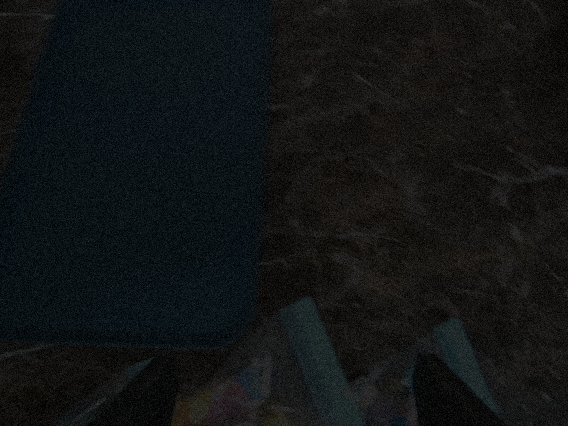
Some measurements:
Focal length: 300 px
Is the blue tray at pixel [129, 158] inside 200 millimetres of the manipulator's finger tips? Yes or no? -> No.
